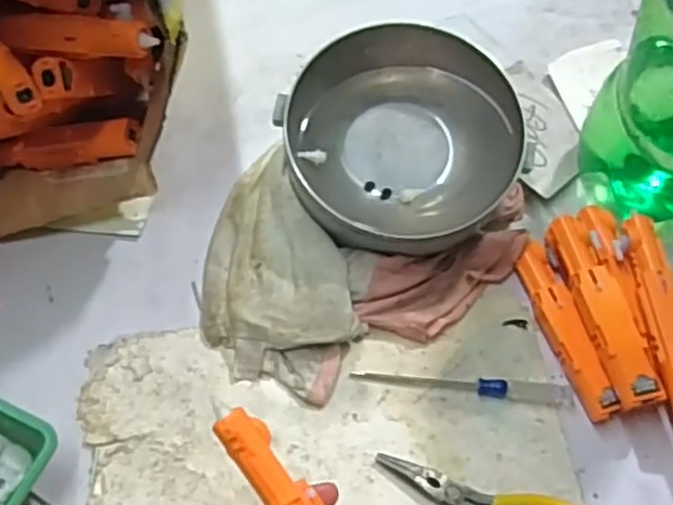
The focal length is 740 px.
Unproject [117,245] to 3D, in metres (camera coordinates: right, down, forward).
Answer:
(-0.144, -0.005, 0.479)

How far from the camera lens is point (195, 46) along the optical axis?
562mm

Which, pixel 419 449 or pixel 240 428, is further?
pixel 419 449

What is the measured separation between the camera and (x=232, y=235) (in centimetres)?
47.0

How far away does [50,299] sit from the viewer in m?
0.457

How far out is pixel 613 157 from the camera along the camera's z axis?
1.538ft

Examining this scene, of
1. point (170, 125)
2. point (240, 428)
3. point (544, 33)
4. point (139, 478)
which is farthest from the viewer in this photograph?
point (544, 33)

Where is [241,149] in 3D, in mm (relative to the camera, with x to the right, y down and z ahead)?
(-68, -74, 521)

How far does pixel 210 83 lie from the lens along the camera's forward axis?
1.794ft

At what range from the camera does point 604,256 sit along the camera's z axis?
468 millimetres

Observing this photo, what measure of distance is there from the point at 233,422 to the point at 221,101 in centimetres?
31.3

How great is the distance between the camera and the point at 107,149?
1.511ft

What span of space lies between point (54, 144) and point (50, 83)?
6.9 centimetres

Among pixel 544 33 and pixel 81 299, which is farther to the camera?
pixel 544 33

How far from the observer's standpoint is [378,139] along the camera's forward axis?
480 millimetres

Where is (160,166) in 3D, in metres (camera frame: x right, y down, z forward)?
(-0.122, -0.060, 0.507)

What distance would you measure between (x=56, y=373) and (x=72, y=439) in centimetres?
4.3

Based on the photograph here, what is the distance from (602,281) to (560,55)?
0.208 m

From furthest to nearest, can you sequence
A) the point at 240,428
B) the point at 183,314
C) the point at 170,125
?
the point at 170,125, the point at 183,314, the point at 240,428

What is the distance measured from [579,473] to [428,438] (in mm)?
85

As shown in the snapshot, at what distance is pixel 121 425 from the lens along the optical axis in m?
0.417

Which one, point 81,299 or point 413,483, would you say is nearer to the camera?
point 413,483

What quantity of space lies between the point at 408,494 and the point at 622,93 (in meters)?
0.273
